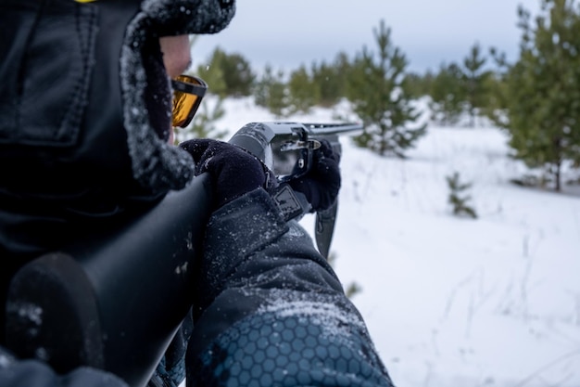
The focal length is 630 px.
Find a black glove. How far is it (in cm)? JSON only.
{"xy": [227, 168], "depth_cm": 66.2}
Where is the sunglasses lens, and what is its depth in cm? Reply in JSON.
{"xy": [186, 98], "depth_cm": 67.8}
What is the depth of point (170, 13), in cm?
49.5
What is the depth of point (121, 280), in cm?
47.6
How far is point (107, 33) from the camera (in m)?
0.467
